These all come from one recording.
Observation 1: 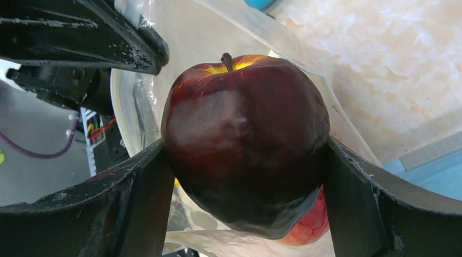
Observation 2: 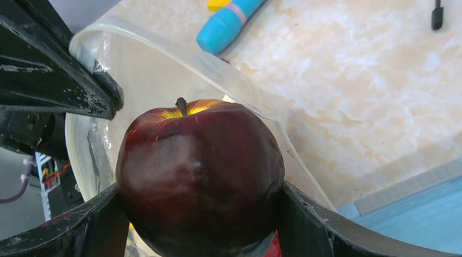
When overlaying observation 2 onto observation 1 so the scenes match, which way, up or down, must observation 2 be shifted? up
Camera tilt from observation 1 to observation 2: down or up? up
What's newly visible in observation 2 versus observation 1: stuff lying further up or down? up
